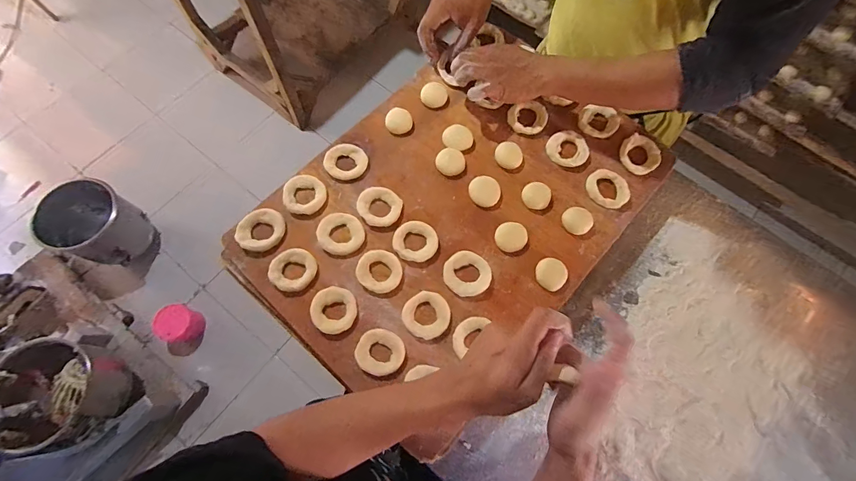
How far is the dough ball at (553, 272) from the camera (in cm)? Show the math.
Edges: (551, 257), (551, 292)
Real size ≈ 5.0 cm
Apparent size = 292 - 257 = 35 px
Focal length ≈ 370 px
Depth = focal length * real size / apparent size = 370 * 5.0 / 35 = 52.9 cm
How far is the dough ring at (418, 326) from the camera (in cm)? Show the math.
Edges: (426, 290), (426, 340)
Real size ≈ 6.8 cm
Apparent size = 340 - 290 = 50 px
Depth = focal length * real size / apparent size = 370 * 6.8 / 50 = 50.3 cm
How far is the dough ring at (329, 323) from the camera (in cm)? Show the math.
Edges: (333, 286), (333, 335)
Real size ≈ 6.7 cm
Apparent size = 335 - 286 = 49 px
Depth = focal length * real size / apparent size = 370 * 6.7 / 49 = 50.6 cm
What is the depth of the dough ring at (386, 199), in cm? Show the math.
Edges: (356, 207), (403, 207)
Real size ≈ 7.0 cm
Apparent size = 403 - 356 = 47 px
Depth = focal length * real size / apparent size = 370 * 7.0 / 47 = 55.1 cm
